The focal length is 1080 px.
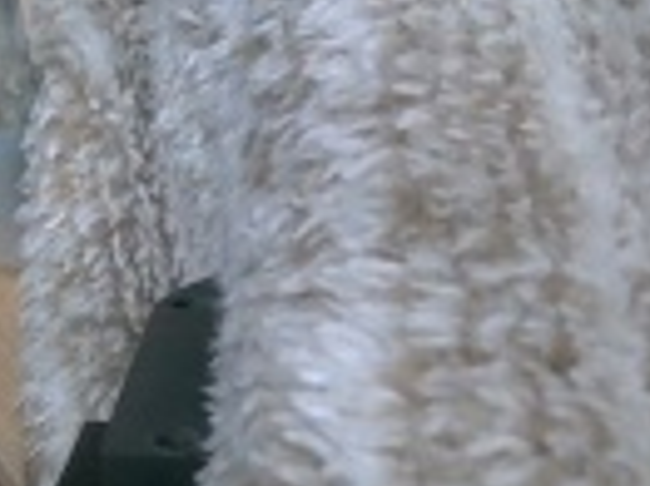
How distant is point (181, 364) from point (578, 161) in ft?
0.118

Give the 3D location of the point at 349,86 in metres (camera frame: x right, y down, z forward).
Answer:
(0.002, -0.013, 0.090)

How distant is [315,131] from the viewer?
8.8 centimetres

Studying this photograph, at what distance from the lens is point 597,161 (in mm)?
87

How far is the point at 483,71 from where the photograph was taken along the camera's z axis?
9.1 centimetres

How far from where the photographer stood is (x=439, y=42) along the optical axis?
92 millimetres

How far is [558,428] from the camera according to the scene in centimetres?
7.1

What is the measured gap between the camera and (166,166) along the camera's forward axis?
0.353 feet

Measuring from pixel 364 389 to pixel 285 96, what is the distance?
2.9 cm

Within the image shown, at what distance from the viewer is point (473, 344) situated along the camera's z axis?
75 millimetres

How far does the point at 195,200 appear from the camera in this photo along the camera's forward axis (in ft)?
0.329

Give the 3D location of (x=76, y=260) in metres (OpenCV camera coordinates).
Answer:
(-0.025, 0.002, 0.109)

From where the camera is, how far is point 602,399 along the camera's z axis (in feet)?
0.241

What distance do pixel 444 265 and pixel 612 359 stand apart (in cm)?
1.4

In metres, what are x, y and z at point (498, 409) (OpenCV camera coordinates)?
(0.012, 0.011, 0.072)
